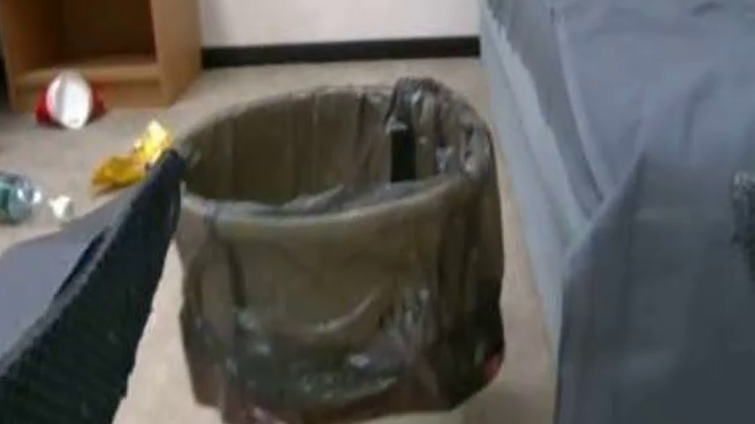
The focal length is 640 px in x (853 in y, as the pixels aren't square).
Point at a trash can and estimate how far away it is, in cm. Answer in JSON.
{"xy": [340, 227], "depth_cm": 38.5}
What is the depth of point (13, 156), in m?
1.295
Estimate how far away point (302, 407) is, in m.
0.415
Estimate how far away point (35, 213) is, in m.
1.053
